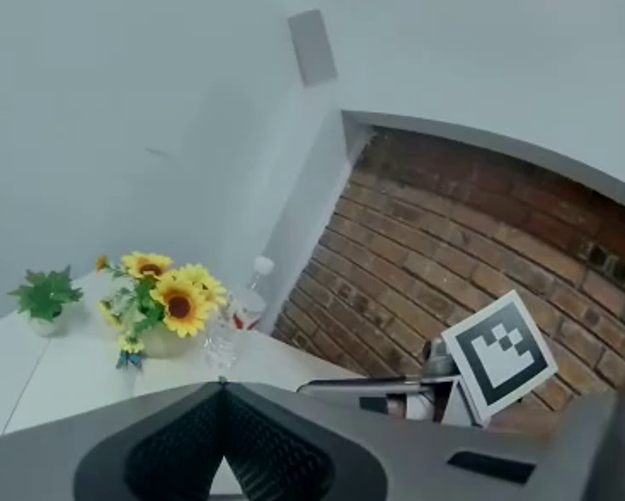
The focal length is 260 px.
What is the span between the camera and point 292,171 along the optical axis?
2.638ft

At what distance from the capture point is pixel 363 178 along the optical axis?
0.897 m

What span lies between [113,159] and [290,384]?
0.703 m

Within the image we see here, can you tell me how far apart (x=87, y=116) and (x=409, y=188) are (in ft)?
2.986

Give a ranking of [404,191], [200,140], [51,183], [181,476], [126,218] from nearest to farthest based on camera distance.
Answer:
[181,476] → [51,183] → [126,218] → [200,140] → [404,191]

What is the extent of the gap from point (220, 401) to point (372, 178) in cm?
87.6

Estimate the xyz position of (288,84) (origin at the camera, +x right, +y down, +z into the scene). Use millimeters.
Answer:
(-51, -557, 790)

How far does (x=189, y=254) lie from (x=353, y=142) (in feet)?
2.238

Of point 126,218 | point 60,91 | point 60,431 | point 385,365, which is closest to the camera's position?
point 60,431

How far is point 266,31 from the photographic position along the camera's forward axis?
2.175ft

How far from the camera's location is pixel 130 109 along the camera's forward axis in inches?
19.48

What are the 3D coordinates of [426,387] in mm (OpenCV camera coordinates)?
(87, 96, 177)

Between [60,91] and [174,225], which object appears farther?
[174,225]

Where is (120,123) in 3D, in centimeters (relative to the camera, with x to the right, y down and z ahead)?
(-46.3, -33.7, 48.9)

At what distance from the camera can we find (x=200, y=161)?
0.687 m

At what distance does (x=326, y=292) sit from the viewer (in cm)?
89.1

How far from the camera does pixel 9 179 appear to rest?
325mm

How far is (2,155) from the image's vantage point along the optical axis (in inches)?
11.64

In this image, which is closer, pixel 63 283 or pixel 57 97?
pixel 63 283

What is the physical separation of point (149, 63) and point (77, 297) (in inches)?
23.66

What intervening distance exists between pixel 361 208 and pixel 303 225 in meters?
0.201

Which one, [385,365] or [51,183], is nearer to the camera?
[51,183]

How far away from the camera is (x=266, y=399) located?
0.288 feet
